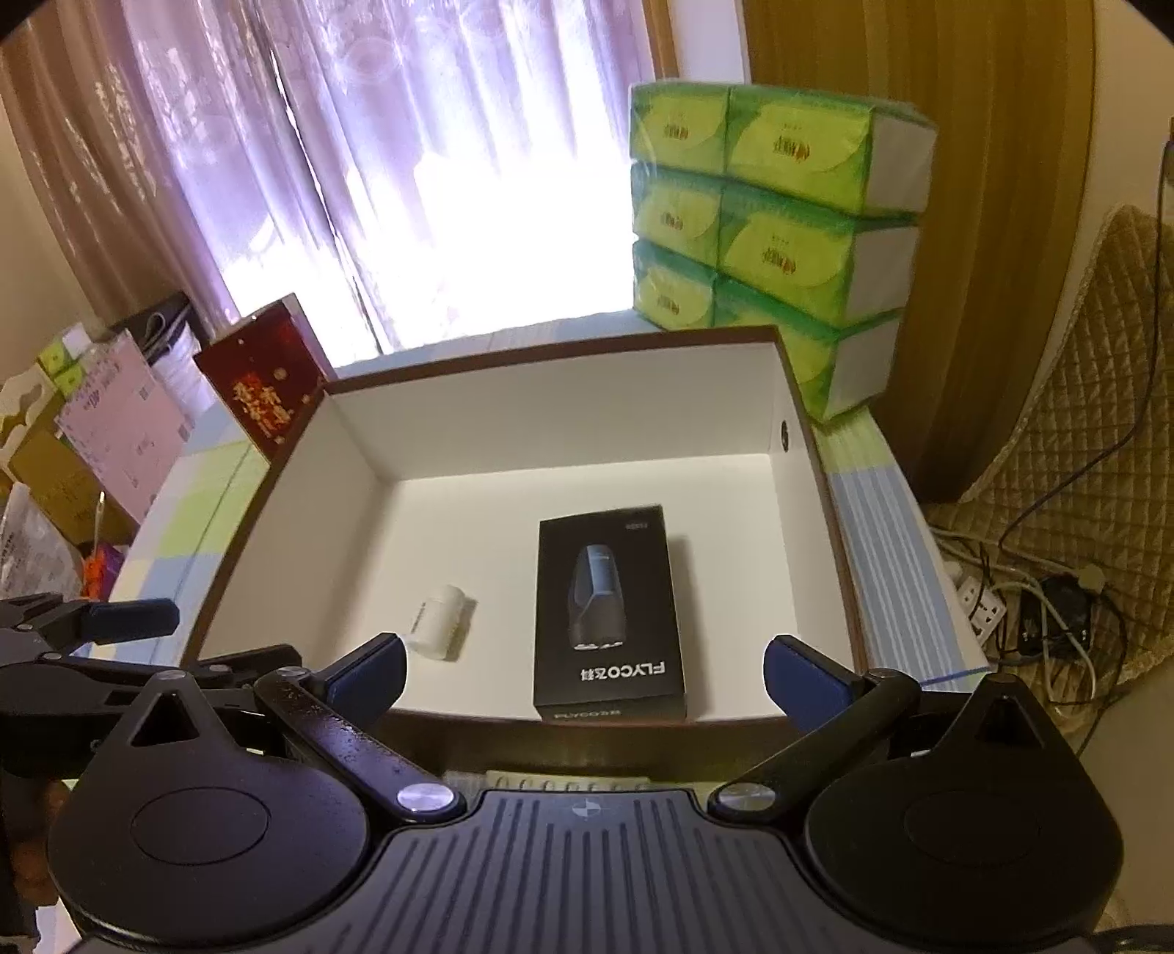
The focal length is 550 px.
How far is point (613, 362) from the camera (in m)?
0.353
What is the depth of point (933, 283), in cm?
54.8
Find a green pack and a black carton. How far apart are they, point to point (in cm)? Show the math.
Green pack: pixel (845, 269), depth ≈ 31.5 cm
Black carton: pixel (605, 617), depth ≈ 29.7 cm
Gap across the image ≈ 27.5 cm
Depth gap = 31.5 - 29.7 = 1.8 cm
Straight-line distance = √(gap across the image² + depth gap²) = √(27.5² + 1.8²) = 27.6 cm
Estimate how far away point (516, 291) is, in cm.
140.2
